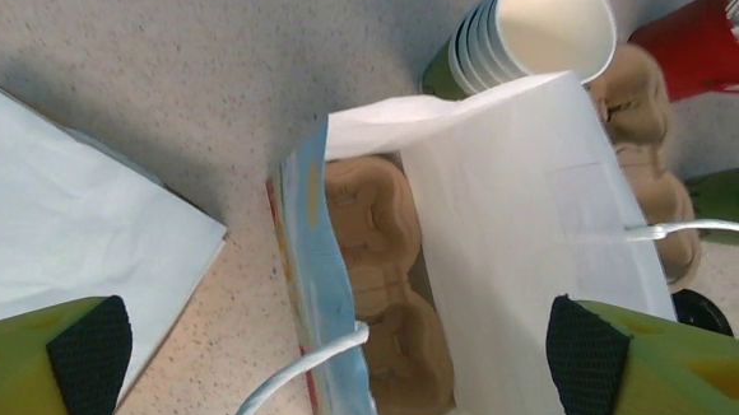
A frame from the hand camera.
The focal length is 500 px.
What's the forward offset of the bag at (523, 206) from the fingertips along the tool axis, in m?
Projected onto the approach axis, the distance from the fingertips to the bag at (523, 206) comes to 0.163 meters.
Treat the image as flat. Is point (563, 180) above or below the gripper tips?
In the image, point (563, 180) is above the gripper tips.
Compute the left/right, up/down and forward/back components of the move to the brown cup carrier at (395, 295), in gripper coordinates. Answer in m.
In the end effector's own frame, reaching the brown cup carrier at (395, 295) takes a move of 0.047 meters to the right, 0.223 meters down and 0.236 meters forward.
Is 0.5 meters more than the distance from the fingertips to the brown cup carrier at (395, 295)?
yes
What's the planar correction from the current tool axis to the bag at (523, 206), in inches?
The in-plane displacement from the gripper axis to the bag at (523, 206) amounts to 4.0 inches to the right and 3.3 inches down.
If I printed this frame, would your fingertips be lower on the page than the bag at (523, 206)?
Yes.
